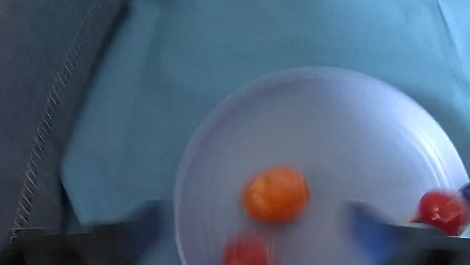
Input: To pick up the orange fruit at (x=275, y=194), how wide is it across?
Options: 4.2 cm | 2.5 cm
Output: 4.2 cm
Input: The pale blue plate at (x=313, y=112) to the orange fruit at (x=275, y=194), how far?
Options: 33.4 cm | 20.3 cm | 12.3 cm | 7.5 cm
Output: 7.5 cm
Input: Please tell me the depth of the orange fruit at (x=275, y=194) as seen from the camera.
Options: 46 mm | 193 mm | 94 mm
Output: 193 mm
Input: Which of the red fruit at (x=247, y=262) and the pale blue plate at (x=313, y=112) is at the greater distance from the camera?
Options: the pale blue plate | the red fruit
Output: the pale blue plate
